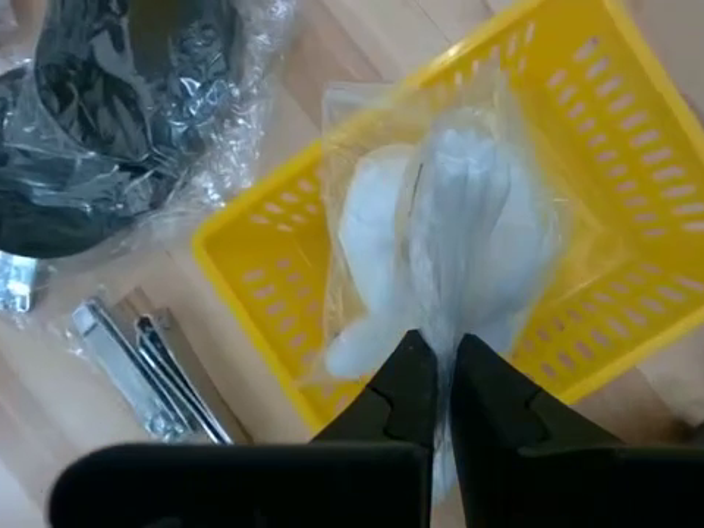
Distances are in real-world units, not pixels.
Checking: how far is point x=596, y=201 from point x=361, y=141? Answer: 10.6cm
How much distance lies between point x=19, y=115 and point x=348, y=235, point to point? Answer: 14.7cm
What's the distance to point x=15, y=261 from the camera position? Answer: 23.0cm
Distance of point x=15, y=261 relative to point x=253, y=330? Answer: 14.3cm
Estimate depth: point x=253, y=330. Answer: 15.8cm
